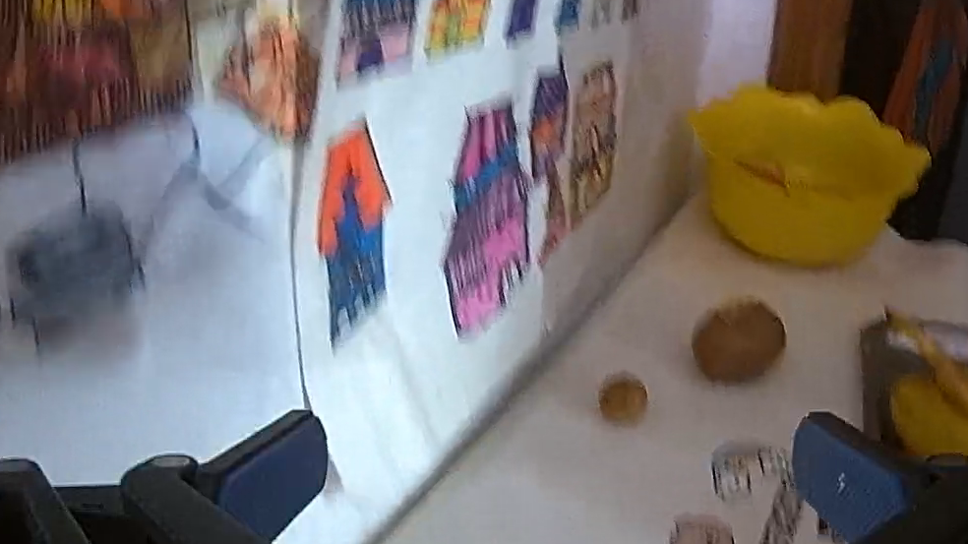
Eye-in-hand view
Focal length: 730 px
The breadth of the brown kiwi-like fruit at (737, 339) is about 65 mm.
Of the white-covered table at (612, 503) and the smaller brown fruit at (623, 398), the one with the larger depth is the smaller brown fruit.
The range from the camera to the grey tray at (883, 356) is 495 mm.
